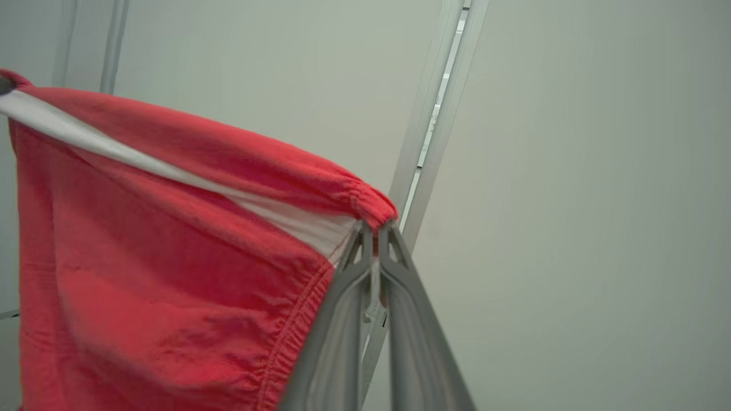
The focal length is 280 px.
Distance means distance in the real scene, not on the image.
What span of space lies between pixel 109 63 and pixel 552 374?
3.915 feet

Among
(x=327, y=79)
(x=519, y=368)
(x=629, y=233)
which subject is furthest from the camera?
(x=327, y=79)

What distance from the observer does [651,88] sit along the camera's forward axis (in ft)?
1.265

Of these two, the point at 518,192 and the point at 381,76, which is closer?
the point at 518,192

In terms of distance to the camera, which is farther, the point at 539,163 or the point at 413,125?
the point at 413,125

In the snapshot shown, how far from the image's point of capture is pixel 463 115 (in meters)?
0.464

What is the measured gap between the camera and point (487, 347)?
0.474 metres

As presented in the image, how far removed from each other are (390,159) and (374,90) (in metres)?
0.132

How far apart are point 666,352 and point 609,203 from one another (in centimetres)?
24.2

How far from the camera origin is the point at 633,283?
1.324 ft

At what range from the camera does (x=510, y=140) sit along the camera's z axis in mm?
441

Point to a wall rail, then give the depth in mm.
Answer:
(434, 115), 483 mm

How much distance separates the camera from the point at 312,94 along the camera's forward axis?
55.8 cm

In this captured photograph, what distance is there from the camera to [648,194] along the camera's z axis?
393 mm

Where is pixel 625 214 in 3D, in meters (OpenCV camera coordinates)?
(0.384, 0.016, 0.402)

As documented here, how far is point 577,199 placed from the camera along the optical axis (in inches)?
16.53

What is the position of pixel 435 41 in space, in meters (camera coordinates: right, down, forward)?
(0.120, -0.277, 0.475)

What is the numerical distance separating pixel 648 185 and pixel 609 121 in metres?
0.108
